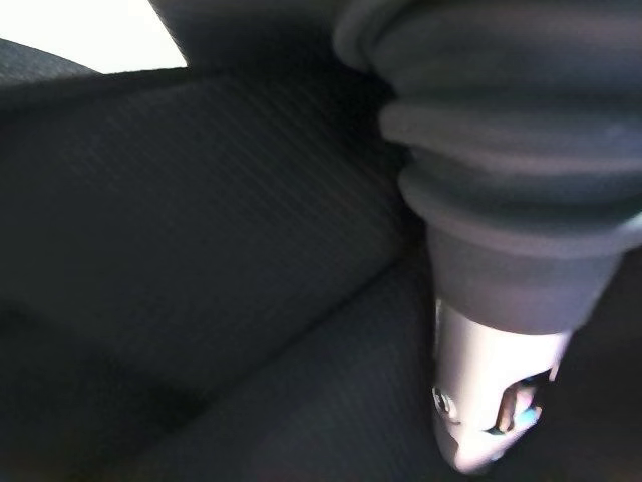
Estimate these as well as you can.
What's the depth to point (436,178)? Answer: It's 6.0 centimeters away.
Find the distance between point (454,199) and the camera. Answer: It's roughly 5.7 centimeters from the lens.
distance from camera to point (514,313)? Answer: Estimated at 6.1 centimeters.
Please report the distance between the lens and point (71,155). Answer: The camera is 7.2 centimeters from point (71,155).
How far off is point (283,80) from whoever took this picture? Answer: The camera is 6.9 centimeters from point (283,80).
